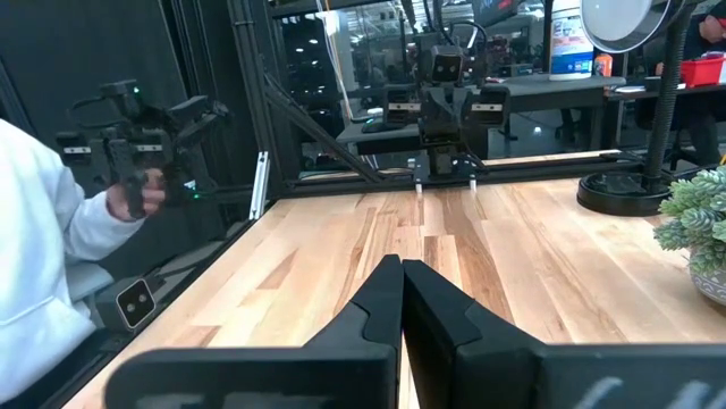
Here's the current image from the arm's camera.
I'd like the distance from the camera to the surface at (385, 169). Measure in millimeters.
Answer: 855
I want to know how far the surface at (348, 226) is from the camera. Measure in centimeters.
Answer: 61.8
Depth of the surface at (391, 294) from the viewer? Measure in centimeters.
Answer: 7.7
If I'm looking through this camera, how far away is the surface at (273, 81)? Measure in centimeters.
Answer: 73.0
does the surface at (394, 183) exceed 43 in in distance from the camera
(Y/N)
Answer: N.
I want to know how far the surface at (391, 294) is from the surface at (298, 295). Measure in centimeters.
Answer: 38.4
